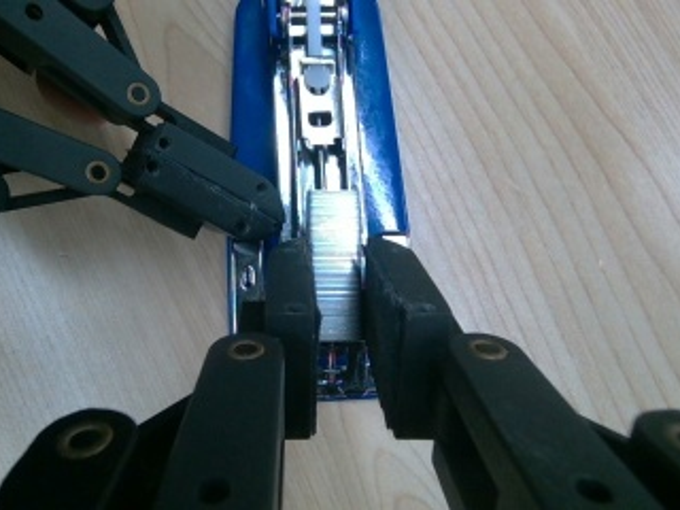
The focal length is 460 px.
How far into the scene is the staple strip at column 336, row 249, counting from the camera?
10.0 centimetres.
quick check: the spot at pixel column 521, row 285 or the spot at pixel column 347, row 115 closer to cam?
The spot at pixel column 347, row 115.
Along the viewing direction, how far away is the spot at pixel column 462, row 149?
16.3 centimetres.
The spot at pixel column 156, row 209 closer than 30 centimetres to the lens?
Yep.
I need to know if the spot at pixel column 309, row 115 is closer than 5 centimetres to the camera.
Nope.
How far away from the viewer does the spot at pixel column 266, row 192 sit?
11.9 centimetres.
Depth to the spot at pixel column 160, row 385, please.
14.2 centimetres.
